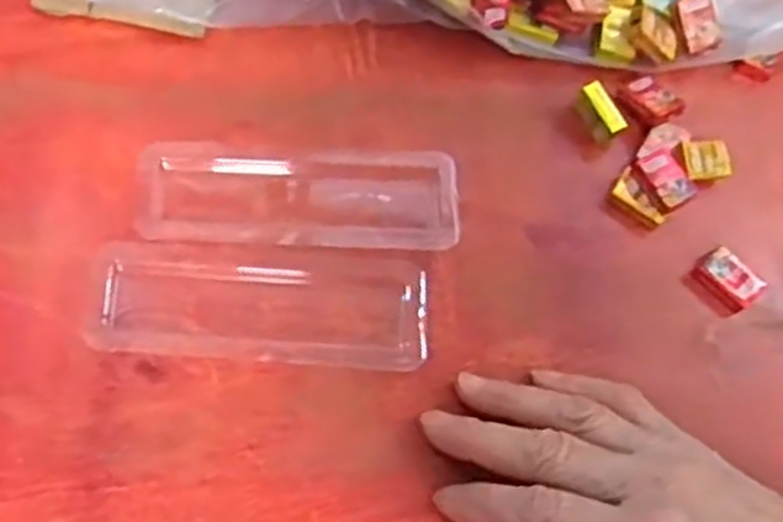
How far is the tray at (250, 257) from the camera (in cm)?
35.8
